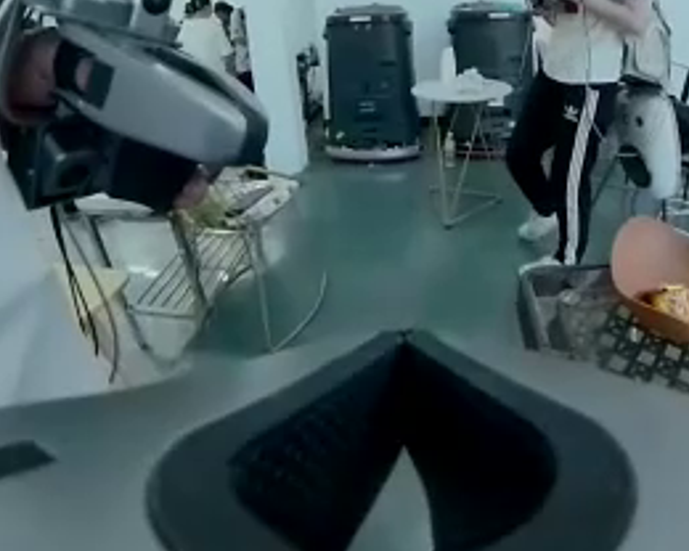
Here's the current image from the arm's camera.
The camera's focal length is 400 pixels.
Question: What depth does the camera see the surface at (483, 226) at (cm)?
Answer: around 195.1 centimeters

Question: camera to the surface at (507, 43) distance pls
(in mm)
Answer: around 2176 millimeters

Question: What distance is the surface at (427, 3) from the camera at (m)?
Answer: around 2.515 meters

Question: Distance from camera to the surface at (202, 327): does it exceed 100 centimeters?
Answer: yes

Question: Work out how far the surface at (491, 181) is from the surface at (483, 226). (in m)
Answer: around 0.528 meters

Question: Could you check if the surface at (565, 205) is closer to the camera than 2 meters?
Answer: yes

